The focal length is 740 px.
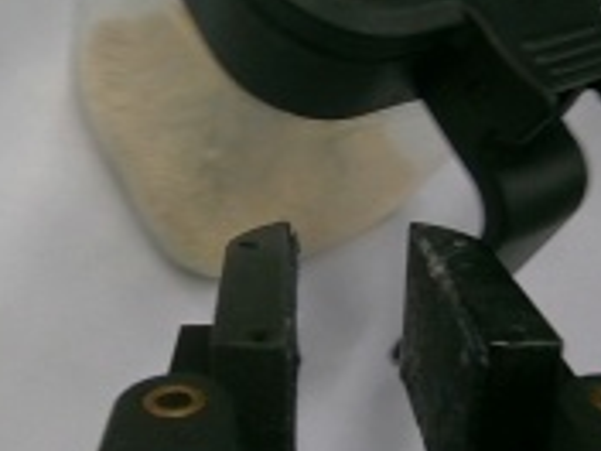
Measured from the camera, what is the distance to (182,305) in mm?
162

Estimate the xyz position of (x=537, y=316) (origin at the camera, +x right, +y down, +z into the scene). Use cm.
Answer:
(2.5, 1.0, 7.9)

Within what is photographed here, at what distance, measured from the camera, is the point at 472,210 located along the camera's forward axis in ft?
0.66

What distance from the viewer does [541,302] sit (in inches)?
7.69

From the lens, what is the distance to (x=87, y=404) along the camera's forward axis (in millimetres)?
145

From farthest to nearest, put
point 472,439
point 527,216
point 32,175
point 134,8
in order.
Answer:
point 134,8
point 32,175
point 527,216
point 472,439

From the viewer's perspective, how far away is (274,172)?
18.5cm

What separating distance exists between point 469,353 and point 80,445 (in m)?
0.09

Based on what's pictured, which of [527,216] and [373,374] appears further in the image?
[373,374]

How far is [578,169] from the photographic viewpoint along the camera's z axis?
114 mm

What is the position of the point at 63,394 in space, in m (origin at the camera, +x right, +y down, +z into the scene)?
(-0.048, 0.034, 0.145)

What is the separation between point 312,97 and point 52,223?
0.259 feet

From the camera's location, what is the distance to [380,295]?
17.9 centimetres

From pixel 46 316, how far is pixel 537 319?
10.7 centimetres

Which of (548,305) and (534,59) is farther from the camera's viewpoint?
(548,305)

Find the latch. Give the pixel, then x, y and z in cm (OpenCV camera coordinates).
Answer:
[527, 175], at (3.2, -0.7, 10.8)

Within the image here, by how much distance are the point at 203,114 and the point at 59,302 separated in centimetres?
6.0

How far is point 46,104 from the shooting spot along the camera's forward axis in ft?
0.57
